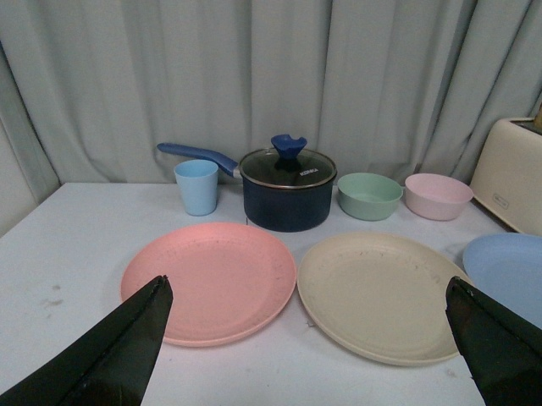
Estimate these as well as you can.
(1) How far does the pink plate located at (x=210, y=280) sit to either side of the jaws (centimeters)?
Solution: Something like 9.1cm left.
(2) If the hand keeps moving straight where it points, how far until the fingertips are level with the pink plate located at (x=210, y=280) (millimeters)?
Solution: About 275mm, forward only.
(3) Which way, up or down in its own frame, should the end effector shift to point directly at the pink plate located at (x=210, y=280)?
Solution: It's down in the gripper's frame.
